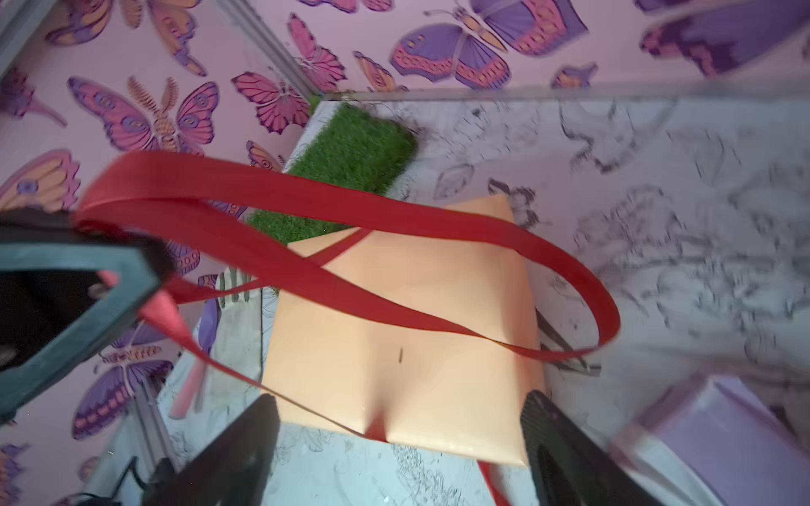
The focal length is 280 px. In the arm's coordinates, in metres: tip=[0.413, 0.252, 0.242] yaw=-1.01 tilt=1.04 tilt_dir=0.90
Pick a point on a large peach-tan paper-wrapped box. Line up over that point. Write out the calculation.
Large peach-tan paper-wrapped box: at (451, 383)
Going straight down, the gripper lands at: (481, 410)
Gap right in the picture ≈ -0.017 m
Gap up in the picture ≈ 0.014 m
Picture right, in the arm's axes = (cos(yaw), sin(yaw)) = (cos(-1.01), sin(-1.01)) = (0.532, -0.847)
Picture up, in the arm's axes = (-sin(yaw), cos(yaw)) = (0.847, 0.532)
Move = gap right × picture right + gap up × picture up = -0.017 × (0.532, -0.847) + 0.014 × (0.847, 0.532) = (0.003, 0.022) m
New position = tip + move = (0.413, 0.252) + (0.003, 0.022) = (0.416, 0.274) m
Length of the move = √(0.003² + 0.022²) = 0.022 m
Already lined up (within 0.02 m)? 0.022 ≥ 0.02, so no
